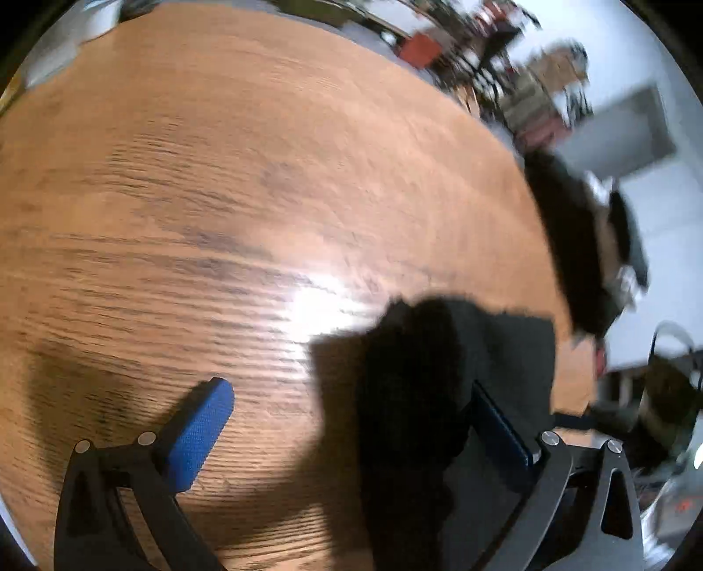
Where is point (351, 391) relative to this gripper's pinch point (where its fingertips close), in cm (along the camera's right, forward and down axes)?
(0.1, 1.7, 1.8)

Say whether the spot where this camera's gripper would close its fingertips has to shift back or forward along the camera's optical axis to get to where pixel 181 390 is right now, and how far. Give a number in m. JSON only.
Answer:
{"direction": "back", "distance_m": 0.026}

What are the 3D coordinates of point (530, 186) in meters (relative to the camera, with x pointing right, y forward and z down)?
(0.380, 0.440, -0.237)

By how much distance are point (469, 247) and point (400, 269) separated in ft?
0.33

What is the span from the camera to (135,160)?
111 millimetres

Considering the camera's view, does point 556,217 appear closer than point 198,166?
No

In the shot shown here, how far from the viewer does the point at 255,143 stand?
15.5 centimetres

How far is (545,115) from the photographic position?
155.9cm

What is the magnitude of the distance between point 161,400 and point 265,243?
3.93 inches

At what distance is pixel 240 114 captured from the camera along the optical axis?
15.4cm

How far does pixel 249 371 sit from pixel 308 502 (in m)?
0.08

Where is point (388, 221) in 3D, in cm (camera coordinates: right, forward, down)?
(2.9, 19.4, -5.8)

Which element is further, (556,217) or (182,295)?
(556,217)

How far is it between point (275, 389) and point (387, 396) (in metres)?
0.06

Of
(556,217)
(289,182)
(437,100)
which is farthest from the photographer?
(556,217)

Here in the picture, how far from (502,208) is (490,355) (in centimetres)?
27.9

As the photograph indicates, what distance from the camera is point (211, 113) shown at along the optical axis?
14.2cm

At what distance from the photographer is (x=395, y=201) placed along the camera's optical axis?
203 millimetres

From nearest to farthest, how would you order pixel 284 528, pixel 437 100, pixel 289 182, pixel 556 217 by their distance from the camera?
pixel 284 528 < pixel 289 182 < pixel 437 100 < pixel 556 217

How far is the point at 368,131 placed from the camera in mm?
213

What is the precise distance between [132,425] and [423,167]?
0.30 m

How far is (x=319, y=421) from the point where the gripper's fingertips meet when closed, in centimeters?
3.5

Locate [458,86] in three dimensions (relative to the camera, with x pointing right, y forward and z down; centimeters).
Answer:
(81.0, 143.3, -158.1)

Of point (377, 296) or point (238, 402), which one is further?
point (377, 296)

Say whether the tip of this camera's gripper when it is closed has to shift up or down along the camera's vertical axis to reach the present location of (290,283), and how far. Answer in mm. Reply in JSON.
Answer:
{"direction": "up", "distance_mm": 43}

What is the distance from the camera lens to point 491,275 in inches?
9.79

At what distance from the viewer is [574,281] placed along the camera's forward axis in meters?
0.42
